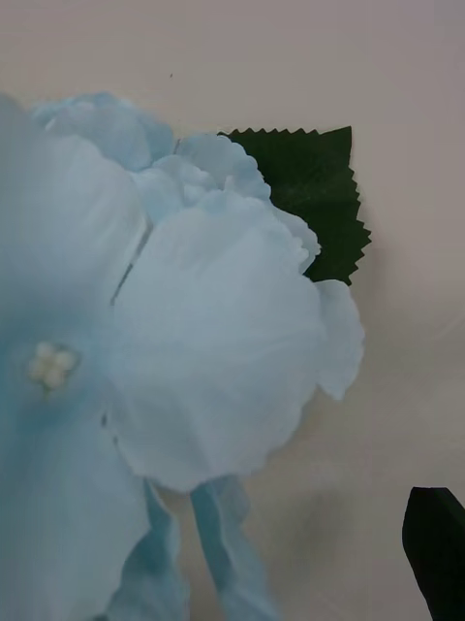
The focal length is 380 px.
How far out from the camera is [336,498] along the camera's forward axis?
5.41 inches

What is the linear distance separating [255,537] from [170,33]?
17.9 centimetres

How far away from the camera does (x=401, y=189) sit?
0.408 feet

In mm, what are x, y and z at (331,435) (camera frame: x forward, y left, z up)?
(135, -37, -44)

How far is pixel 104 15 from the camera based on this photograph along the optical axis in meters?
0.124

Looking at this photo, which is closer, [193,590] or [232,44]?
[232,44]

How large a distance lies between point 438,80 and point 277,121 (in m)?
0.052

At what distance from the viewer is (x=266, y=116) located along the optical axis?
0.125 m

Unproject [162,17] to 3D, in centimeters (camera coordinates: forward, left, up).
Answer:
(12.3, 2.1, 9.6)

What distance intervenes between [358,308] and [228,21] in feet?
0.338

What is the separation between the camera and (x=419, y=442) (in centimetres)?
13.3

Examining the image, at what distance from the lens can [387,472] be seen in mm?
135

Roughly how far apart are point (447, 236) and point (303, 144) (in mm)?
56

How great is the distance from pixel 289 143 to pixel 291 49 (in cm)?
2.9

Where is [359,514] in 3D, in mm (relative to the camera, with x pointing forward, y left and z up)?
(137, -48, -74)

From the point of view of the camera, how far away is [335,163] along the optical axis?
0.411 feet

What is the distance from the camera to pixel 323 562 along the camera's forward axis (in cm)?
14.0

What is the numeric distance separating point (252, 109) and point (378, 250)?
6.3 centimetres

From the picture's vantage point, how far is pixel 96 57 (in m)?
0.126

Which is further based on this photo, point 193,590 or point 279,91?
point 193,590
